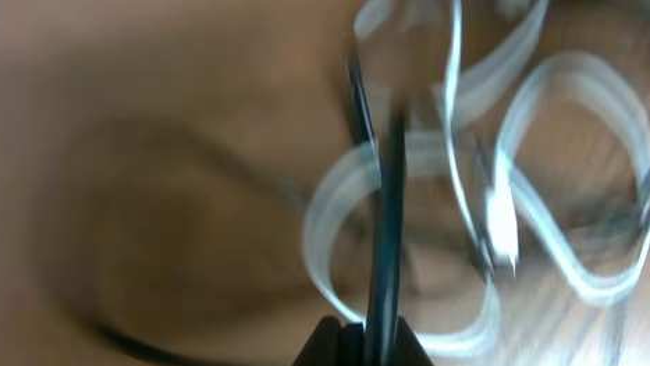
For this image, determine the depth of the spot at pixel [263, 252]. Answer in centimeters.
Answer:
21.9 centimeters
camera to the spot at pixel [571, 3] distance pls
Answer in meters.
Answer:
0.222 meters
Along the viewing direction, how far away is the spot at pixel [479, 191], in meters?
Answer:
0.211 meters
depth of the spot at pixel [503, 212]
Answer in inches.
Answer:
8.2 inches
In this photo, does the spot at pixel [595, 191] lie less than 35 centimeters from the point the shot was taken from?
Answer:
Yes
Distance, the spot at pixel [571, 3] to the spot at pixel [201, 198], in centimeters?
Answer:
21.2 centimeters
